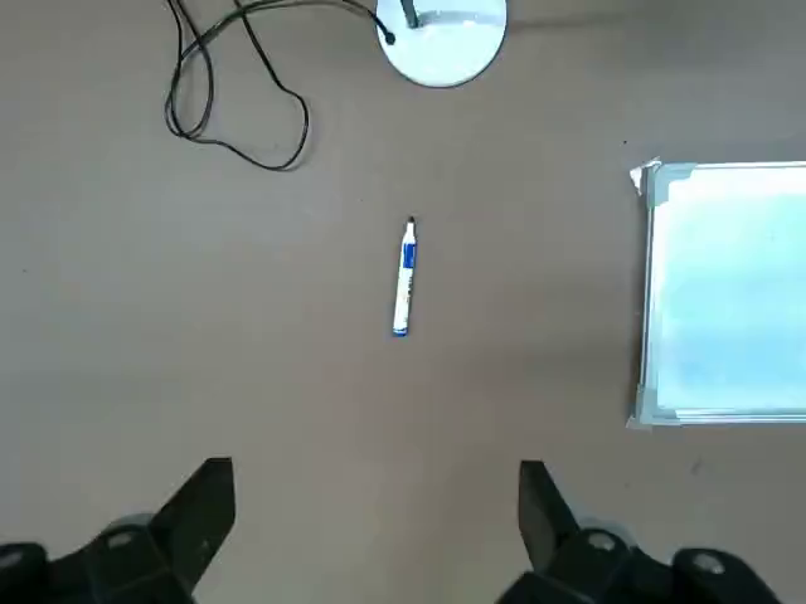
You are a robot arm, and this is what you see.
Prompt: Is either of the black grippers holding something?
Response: No, nothing visible in them

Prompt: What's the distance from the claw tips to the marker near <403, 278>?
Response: 412 millimetres

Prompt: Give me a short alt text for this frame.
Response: Marker on table between two black grippers

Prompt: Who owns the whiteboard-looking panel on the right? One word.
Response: Unknown

